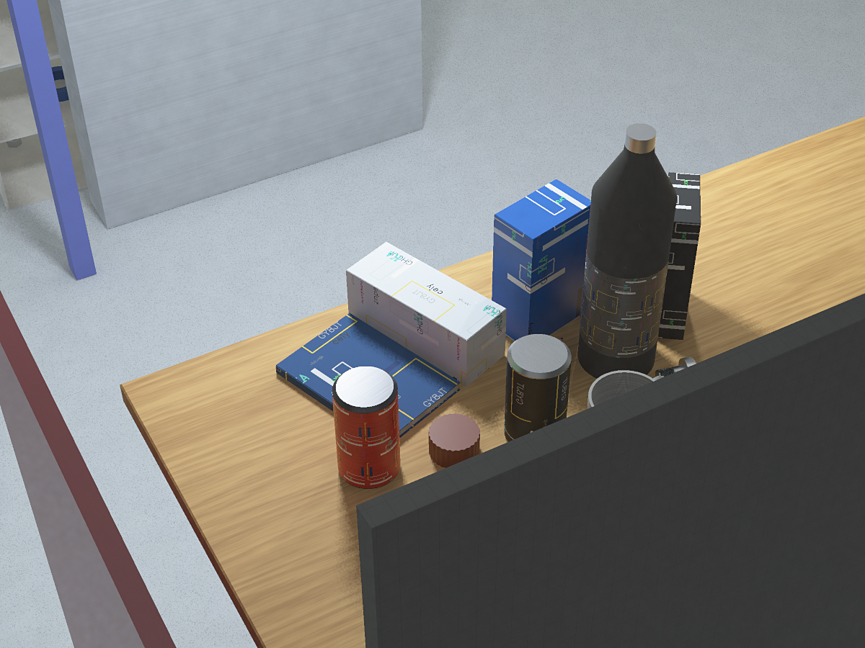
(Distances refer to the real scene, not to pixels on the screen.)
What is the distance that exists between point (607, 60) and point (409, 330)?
7.449 feet

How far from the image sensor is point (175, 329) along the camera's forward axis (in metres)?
2.952

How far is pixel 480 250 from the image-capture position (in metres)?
3.136

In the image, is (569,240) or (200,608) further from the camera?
(200,608)

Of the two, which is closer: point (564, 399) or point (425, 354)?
point (564, 399)

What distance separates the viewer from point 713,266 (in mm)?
1740

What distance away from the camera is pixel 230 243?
3.161 meters

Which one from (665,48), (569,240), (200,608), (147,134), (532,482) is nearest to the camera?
(532,482)

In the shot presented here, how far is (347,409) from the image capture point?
1.400 m

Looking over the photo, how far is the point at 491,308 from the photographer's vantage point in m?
1.578

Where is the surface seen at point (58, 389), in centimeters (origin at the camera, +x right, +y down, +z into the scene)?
(-74.5, 13.0, 282.4)

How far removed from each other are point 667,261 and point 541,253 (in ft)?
0.450

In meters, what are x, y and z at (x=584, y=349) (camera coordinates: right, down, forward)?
(0.171, 0.029, 1.590)

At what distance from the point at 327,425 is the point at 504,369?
0.216 m

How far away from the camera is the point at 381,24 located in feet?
10.589

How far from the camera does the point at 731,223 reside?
180.3 cm

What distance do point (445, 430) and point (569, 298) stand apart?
0.804 feet
